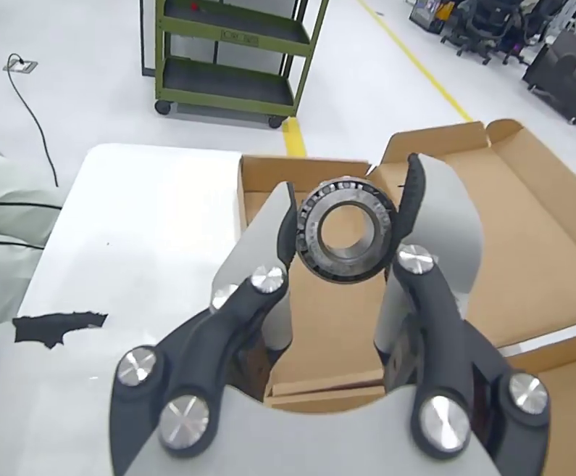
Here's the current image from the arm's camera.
(1) Depth reading at pixel column 377, row 215? (in cm) Roughly is fine.
Solution: 11
(2) Any idea how far pixel column 86, row 44 is from pixel column 377, row 215? (in cm) Roughly is fine.
Solution: 231
(3) Camera-to-pixel column 162, row 138 range? (in cm) Roughly is fine.
Solution: 150
(4) how far away is pixel column 148, row 302 from the camera in this shot
(in cm) Roughly is fine.
Solution: 42
(5) What is the distance between the camera and pixel column 128, row 211? (in cm) Roughly is fine.
Solution: 49
